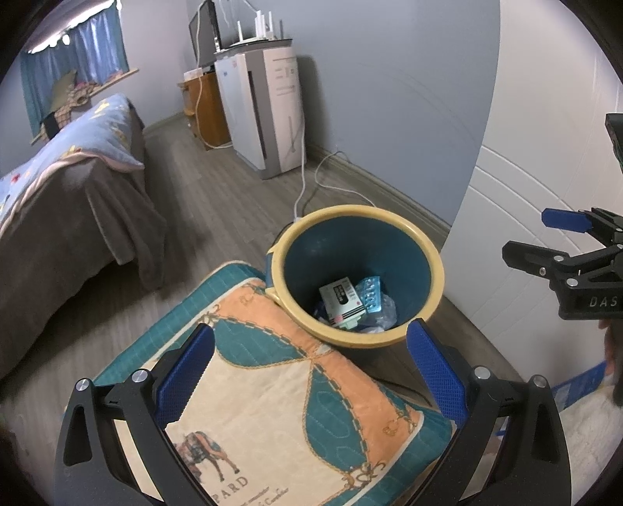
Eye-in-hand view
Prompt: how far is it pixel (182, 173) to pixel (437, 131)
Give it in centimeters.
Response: 127.5 cm

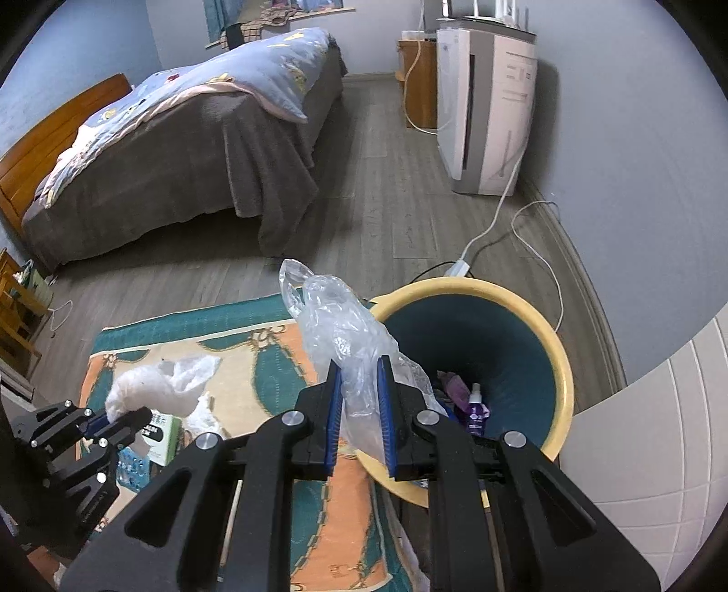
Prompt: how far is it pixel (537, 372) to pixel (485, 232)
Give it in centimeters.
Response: 56.4 cm

